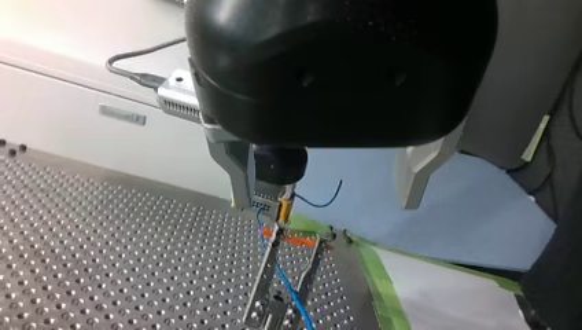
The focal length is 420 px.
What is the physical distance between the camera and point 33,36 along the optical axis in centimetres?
106.3

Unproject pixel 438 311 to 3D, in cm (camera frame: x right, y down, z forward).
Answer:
(19.3, 18.0, 56.6)

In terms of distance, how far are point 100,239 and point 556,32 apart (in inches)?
44.77

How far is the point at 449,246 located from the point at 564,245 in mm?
187

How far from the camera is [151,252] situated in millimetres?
475

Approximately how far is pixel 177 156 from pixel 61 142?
0.295 metres

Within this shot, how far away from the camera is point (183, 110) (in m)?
0.317

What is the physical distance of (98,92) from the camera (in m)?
1.069

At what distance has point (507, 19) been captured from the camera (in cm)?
114.1

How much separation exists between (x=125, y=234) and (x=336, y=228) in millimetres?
360

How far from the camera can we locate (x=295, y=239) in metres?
0.231

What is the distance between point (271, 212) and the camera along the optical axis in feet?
1.435

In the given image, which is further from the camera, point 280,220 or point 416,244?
point 416,244

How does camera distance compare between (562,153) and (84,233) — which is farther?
(562,153)

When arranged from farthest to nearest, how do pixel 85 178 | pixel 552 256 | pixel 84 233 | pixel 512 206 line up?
pixel 512 206 → pixel 552 256 → pixel 85 178 → pixel 84 233

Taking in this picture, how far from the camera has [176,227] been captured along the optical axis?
55.4 cm

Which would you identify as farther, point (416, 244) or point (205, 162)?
point (205, 162)

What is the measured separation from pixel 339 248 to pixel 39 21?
979 mm

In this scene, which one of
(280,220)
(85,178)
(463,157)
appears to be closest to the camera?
(280,220)

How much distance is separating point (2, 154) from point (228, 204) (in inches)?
12.98

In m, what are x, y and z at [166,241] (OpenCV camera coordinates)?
(-0.157, 0.077, 0.510)

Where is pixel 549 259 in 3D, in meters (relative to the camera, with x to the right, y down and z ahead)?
(0.439, 0.140, 0.723)

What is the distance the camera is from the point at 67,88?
1.057m
